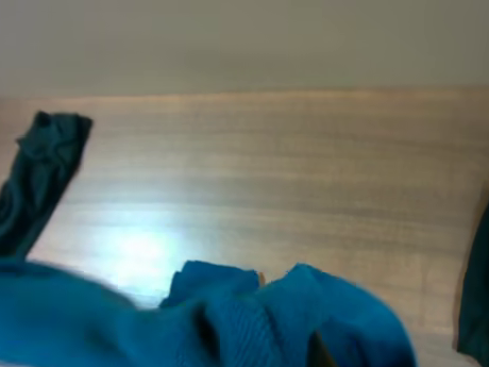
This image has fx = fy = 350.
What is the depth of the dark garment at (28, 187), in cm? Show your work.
Real span ≈ 9.5 cm
Opposite edges: (8, 176), (56, 203)
Span in pixels = sqrt((56 - 8)^2 + (203 - 176)^2) = 55 px
Depth = focal length * real span / span in pixels = 350 * 9.5 / 55 = 60.5 cm
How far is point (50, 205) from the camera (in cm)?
62.2
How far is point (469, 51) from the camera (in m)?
0.495
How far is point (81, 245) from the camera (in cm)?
58.5
